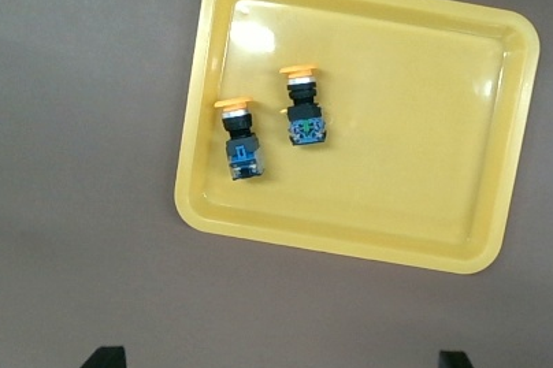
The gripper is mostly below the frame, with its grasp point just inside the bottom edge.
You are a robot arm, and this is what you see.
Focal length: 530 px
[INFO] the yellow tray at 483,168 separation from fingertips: 0.431 m
